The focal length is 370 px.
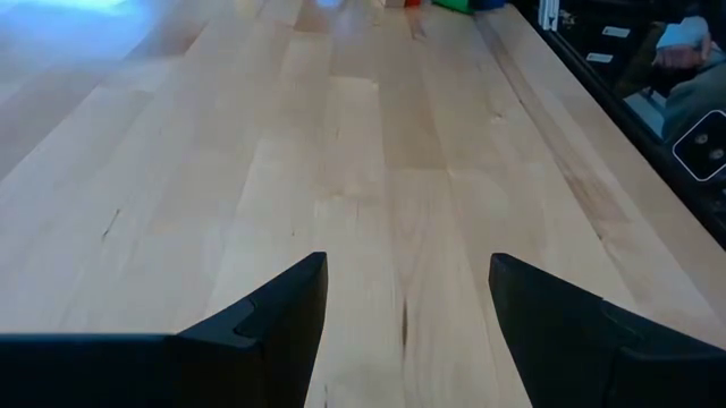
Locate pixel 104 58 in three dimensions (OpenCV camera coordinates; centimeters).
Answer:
(-23.2, -13.3, 32.2)

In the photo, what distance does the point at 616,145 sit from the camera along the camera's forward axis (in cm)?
32.1

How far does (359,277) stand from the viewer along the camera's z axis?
0.647 feet

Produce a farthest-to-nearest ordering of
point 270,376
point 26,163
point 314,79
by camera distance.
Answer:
point 314,79 > point 26,163 > point 270,376

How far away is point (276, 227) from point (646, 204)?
26.5 cm

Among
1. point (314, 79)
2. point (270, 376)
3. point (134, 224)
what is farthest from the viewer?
point (314, 79)

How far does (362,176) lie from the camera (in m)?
0.25

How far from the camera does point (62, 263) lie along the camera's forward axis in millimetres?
182

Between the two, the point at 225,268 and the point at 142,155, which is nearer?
the point at 225,268

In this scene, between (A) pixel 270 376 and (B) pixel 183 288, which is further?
(B) pixel 183 288

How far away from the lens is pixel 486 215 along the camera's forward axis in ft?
0.79

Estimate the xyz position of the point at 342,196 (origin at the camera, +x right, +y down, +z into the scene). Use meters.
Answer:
(-0.016, -0.007, 0.237)

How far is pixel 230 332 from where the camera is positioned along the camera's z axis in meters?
0.06

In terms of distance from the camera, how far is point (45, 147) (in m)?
0.24

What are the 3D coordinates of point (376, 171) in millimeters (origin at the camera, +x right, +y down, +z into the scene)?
(7, -26, 258)

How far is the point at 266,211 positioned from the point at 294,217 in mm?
18

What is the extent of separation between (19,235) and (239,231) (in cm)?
11.1

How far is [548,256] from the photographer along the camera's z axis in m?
0.22

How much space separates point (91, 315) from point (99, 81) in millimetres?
221

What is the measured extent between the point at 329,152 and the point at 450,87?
0.527 feet

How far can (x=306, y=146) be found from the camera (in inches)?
10.56

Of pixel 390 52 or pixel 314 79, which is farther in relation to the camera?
pixel 390 52

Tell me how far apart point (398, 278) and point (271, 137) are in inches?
5.69
